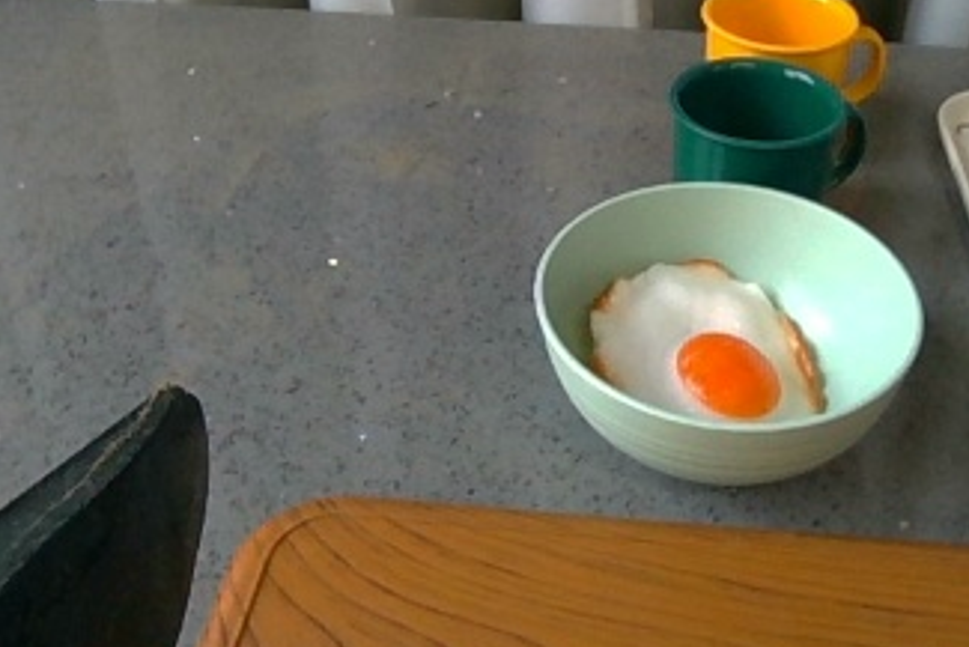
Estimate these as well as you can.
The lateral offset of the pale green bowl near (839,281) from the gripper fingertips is nine centimetres right.
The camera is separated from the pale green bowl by forty-four centimetres.
